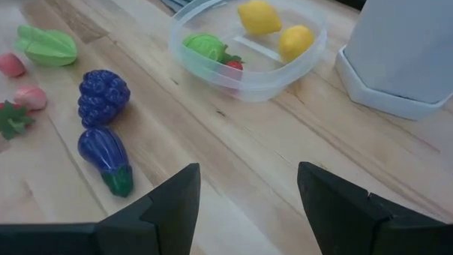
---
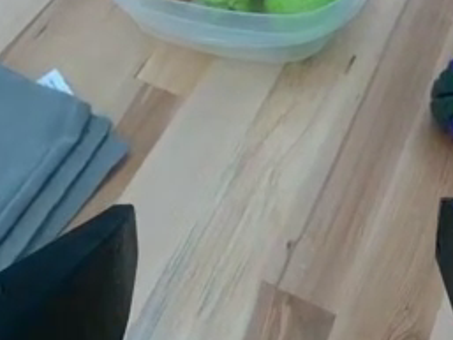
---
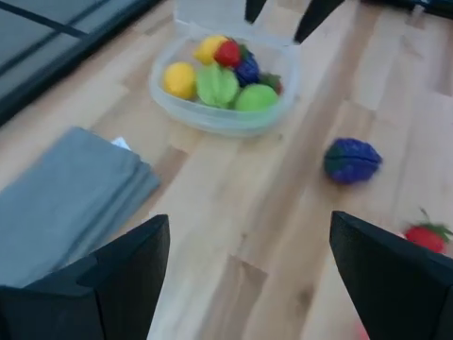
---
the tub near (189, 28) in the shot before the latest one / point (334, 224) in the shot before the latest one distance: 5.5 in
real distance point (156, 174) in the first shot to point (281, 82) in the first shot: 6.0 in
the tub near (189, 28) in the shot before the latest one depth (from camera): 13.0 in
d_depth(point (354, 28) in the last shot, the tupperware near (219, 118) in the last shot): 7.4 in
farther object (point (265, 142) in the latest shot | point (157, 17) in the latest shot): Point (157, 17) in the latest shot
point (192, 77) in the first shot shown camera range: 12.2 in
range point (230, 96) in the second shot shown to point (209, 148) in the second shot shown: 1.6 in
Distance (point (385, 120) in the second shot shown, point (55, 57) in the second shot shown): 8.5 in
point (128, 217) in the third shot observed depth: 12.0 in
